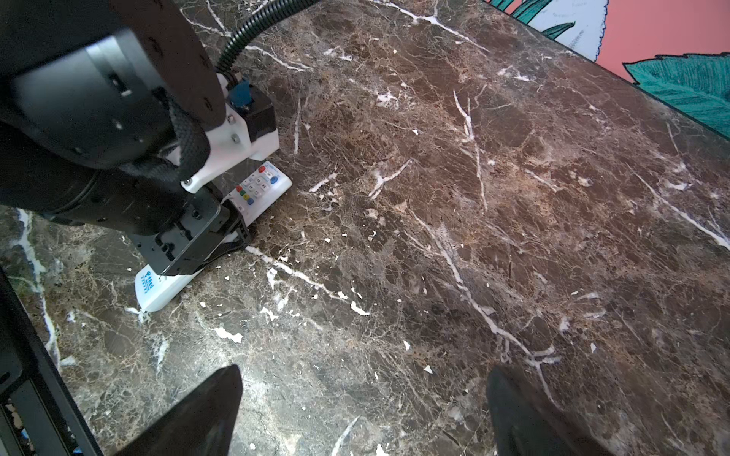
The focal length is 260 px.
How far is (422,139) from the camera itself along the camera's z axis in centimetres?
32.9

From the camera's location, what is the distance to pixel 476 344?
0.255 m

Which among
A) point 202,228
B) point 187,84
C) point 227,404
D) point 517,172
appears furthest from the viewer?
point 517,172

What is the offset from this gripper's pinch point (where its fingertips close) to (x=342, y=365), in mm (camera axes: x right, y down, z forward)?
(-18, 68, 157)

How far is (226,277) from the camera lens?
0.920 feet

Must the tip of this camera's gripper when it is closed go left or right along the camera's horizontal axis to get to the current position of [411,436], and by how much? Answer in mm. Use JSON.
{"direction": "right", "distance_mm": 46}

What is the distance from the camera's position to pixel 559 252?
11.07 inches

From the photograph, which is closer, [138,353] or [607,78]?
[138,353]

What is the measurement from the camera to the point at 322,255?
286 mm

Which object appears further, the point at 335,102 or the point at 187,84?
the point at 335,102

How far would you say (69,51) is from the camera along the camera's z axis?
0.306 ft

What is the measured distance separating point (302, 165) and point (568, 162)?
1.082ft

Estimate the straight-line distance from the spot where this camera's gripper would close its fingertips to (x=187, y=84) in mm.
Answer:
149

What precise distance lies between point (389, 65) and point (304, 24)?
154mm

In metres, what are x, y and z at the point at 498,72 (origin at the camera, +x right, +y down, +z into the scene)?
(0.192, -0.216, 0.361)

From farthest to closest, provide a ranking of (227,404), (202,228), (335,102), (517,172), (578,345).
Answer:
1. (335,102)
2. (517,172)
3. (578,345)
4. (202,228)
5. (227,404)

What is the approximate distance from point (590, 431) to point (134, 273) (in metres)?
0.480

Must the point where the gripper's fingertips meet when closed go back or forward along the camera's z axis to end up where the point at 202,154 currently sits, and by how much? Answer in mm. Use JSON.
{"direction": "forward", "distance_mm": 40}

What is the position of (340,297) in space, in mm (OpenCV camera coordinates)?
(-22, 61, 272)

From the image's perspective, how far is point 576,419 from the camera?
23.4 cm

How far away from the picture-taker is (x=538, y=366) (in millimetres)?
248

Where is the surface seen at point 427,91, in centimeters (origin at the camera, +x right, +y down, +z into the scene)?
(9.1, -18.7, 35.3)

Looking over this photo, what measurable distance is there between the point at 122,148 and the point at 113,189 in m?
0.063

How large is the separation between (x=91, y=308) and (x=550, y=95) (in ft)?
1.988

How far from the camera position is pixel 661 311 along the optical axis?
261 millimetres

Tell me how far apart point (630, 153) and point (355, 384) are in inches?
16.40
